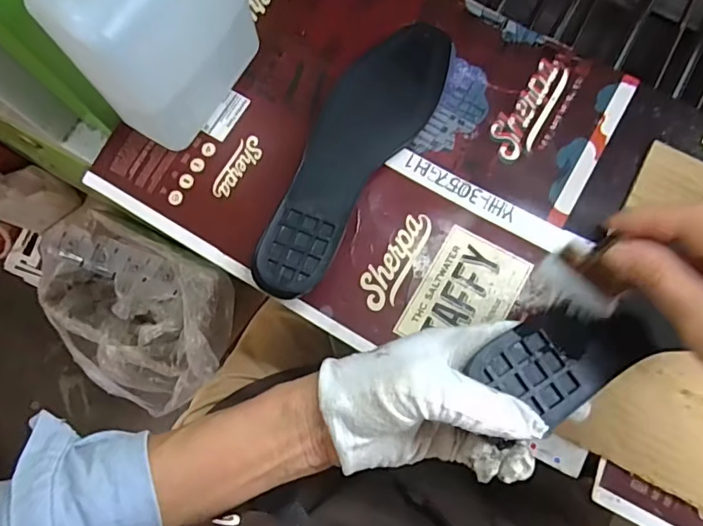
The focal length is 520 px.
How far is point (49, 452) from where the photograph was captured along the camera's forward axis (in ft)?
0.968

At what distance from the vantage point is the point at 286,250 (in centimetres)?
39.2

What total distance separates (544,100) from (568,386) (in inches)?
11.03

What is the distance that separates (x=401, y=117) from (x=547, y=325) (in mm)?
215

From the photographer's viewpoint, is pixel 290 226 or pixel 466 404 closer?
pixel 466 404

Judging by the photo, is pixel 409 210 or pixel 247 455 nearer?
pixel 247 455

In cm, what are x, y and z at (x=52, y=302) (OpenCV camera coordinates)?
(-57.5, 7.6, 100.1)

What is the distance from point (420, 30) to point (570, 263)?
267 mm

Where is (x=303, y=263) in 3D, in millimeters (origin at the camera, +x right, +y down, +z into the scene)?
(-36, 0, 389)

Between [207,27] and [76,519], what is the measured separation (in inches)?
12.28

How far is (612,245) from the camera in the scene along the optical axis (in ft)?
0.935

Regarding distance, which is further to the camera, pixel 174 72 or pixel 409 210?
pixel 409 210

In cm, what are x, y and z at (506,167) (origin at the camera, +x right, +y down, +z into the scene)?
(13.4, -8.2, 44.9)

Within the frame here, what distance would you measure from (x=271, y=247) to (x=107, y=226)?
74.8 centimetres

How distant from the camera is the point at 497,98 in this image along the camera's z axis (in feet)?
1.522

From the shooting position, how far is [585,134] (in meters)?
0.450

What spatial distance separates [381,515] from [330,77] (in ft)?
1.169

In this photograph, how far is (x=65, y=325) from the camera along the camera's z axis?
1008 mm

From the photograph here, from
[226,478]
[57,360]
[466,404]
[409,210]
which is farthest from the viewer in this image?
[57,360]

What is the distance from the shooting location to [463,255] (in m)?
0.431

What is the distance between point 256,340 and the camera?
1.906 feet

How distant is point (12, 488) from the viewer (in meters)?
0.272

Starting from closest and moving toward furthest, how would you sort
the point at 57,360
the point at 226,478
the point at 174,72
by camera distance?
1. the point at 226,478
2. the point at 174,72
3. the point at 57,360
